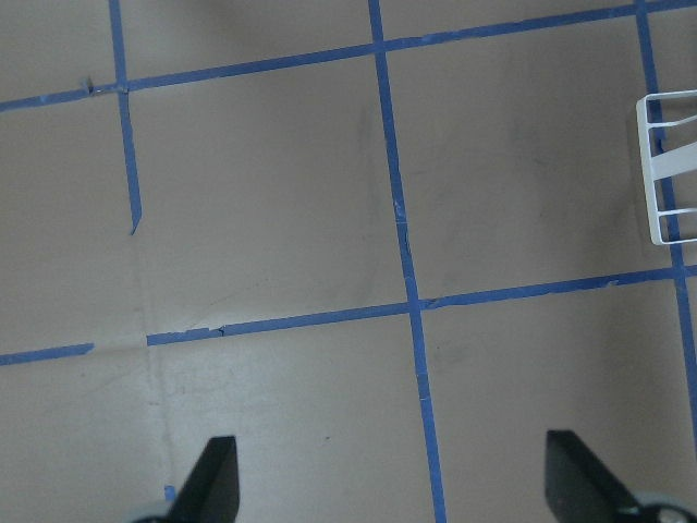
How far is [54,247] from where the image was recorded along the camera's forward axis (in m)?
0.48

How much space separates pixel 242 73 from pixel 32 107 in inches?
8.07

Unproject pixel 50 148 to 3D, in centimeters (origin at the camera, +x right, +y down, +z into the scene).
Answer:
(-28.5, -10.7, 47.9)

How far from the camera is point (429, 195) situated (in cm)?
46.2

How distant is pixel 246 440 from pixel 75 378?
0.17 meters

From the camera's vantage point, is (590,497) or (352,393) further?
(352,393)

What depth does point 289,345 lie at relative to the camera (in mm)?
468

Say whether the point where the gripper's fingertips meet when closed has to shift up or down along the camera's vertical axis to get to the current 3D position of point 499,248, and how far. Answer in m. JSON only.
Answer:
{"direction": "up", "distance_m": 0.069}

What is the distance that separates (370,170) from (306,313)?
0.14 m

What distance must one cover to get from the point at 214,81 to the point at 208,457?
415mm

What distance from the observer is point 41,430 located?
0.48 m

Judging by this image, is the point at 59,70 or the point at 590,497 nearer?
the point at 590,497

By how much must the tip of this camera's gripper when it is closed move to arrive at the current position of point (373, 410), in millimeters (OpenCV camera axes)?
(9, 78, 304)

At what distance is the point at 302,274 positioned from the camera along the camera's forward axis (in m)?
0.47

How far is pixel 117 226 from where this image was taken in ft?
1.56

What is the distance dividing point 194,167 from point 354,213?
156mm

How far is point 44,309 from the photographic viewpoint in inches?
18.86

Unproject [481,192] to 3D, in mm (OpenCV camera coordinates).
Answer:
(119, -63, 460)

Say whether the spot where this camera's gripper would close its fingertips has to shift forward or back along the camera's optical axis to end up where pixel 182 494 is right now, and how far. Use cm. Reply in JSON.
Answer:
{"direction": "back", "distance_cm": 4.6}

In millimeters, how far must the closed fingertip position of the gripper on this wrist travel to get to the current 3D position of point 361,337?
305

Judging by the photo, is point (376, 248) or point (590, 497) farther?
point (376, 248)

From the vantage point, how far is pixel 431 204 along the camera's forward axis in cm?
46.2

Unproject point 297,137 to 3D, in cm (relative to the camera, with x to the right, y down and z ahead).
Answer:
(-4.9, -11.4, 46.8)

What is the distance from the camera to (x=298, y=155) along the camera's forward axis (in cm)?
46.8

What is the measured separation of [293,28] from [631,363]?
43.2 cm
